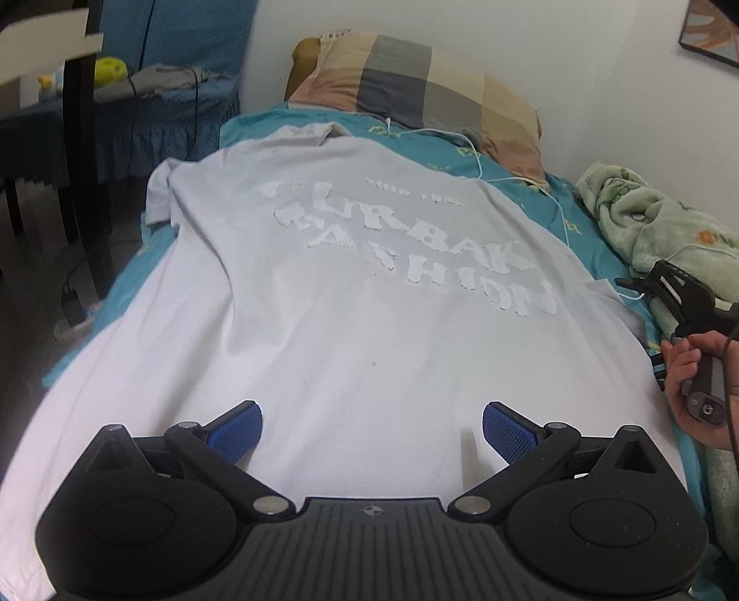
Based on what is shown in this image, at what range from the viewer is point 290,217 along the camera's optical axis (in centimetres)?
28.2

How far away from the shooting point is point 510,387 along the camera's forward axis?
8.81 inches

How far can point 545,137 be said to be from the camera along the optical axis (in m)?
1.07

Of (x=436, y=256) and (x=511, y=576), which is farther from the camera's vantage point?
(x=436, y=256)

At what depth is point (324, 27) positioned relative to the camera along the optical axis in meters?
0.79

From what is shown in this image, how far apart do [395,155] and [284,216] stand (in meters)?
0.26

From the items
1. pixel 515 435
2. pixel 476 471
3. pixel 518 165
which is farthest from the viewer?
pixel 518 165

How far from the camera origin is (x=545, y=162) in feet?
3.77

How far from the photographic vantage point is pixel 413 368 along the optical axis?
0.21 meters

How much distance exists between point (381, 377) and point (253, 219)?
170 mm

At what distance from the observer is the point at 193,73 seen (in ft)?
1.95

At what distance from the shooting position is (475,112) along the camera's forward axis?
2.567 feet

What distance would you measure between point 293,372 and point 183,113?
0.79 meters

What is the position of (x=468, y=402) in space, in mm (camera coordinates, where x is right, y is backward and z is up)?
(58, -203, -49)

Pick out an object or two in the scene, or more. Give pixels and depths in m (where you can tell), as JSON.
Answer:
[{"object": "pale grey T-shirt", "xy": [351, 296], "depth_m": 0.241}, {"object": "blue chair", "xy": [152, 107], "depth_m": 0.559}, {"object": "teal sheet", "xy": [573, 222], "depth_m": 0.667}, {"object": "white cable", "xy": [475, 153]}, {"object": "checked pillow", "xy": [425, 87], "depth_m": 0.746}, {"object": "green fleece blanket", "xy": [646, 217]}]

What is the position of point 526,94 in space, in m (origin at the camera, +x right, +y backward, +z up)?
(0.548, -0.951, 0.816)

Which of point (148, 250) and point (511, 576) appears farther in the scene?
point (148, 250)

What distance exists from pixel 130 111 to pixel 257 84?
20.61 inches
